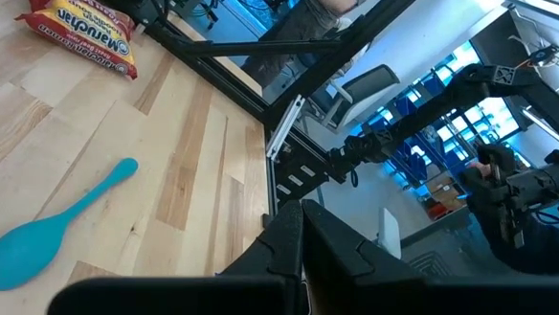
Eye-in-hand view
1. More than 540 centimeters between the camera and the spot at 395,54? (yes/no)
No
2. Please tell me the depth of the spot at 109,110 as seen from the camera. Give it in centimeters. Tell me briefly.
About 38.1 centimeters from the camera.
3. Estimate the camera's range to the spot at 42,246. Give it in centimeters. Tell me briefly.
About 22.8 centimeters.
